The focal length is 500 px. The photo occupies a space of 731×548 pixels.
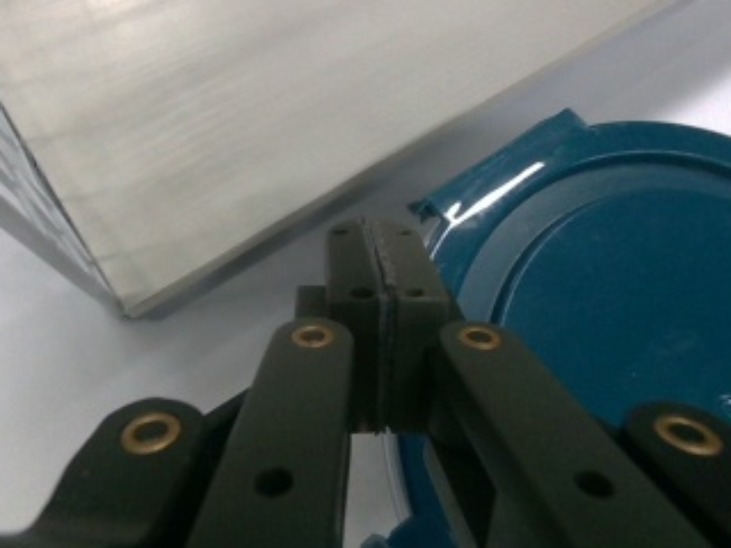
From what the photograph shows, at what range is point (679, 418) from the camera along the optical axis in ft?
0.214

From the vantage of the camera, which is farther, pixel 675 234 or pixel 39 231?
pixel 675 234

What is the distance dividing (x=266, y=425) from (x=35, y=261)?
141mm

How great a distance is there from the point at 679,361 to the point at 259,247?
0.126 m

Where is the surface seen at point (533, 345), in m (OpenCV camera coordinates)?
(0.034, 0.015, 0.103)

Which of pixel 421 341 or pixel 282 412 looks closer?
pixel 282 412

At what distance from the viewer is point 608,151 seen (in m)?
0.128

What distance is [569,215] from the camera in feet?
0.401

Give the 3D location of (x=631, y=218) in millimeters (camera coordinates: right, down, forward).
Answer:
(64, -14, 123)

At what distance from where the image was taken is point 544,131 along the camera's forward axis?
12.8 cm

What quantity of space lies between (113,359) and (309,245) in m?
0.075

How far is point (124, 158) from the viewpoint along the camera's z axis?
0.159 metres

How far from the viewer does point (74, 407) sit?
0.482 ft

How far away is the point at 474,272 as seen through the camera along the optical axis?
10.6cm

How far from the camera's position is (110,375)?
152 mm

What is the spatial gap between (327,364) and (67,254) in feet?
0.252

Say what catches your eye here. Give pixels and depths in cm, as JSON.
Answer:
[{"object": "teal lid", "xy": [652, 300], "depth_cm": 11.9}]

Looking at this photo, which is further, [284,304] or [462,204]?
[284,304]
